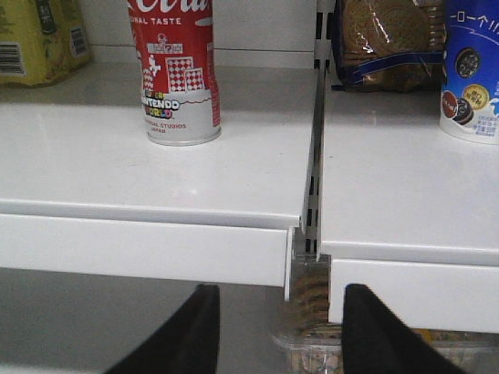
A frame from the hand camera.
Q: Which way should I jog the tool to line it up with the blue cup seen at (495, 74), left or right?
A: That's right.
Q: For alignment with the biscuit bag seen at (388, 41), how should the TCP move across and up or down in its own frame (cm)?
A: It's 9.6 cm right and 6.3 cm up in the gripper's frame.
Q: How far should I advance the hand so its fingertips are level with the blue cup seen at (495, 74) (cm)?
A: 18.7 cm.
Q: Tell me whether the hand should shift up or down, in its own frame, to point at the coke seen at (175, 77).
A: To aim directly at the coke seen at (175, 77), the end effector must shift, in its own frame, up.
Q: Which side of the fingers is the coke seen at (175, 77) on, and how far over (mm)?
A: Roughly 65 mm left.
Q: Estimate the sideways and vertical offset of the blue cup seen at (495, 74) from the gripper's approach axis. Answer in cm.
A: The alignment correction needed for the blue cup seen at (495, 74) in the end effector's frame is 13.4 cm right and 4.6 cm up.
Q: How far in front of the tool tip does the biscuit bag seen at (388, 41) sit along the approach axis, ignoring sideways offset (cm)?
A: That'd be 31.8 cm.
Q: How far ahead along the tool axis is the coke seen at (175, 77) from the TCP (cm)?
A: I'd say 19.3 cm.
